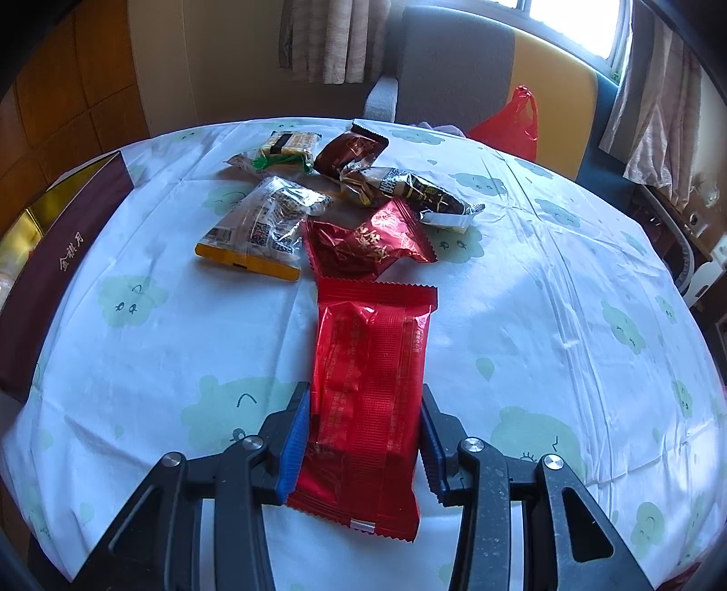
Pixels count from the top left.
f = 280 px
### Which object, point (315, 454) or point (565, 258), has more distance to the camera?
point (565, 258)

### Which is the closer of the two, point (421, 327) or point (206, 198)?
point (421, 327)

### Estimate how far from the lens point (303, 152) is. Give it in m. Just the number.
0.205

